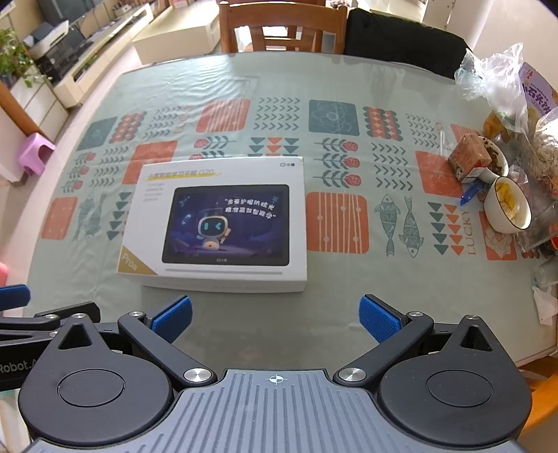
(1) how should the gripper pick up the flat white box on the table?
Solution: Grip opposite edges gently, keep it level
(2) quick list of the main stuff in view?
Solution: White box, patterned tablecloth, wooden chair, clear plastic bag, small cup, gripper
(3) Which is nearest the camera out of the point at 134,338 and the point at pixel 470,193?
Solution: Looks like the point at 134,338.
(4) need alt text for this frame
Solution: A robot gripper faces a white box with a cartoon robot on it, lying on a patterned tablecloth.
